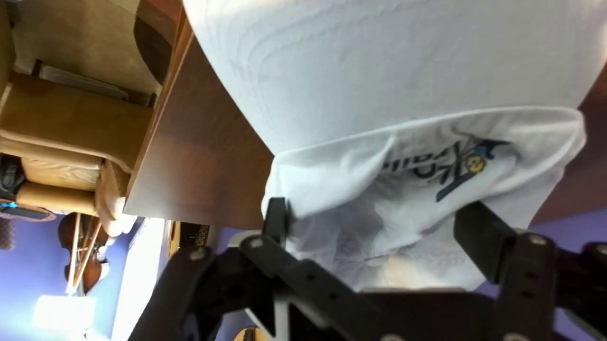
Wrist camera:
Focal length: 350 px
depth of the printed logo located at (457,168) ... 0.138 m
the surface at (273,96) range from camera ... 0.117 m
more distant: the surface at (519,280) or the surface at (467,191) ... the surface at (467,191)
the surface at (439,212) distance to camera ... 0.146 m
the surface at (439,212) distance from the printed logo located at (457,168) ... 0.020 m
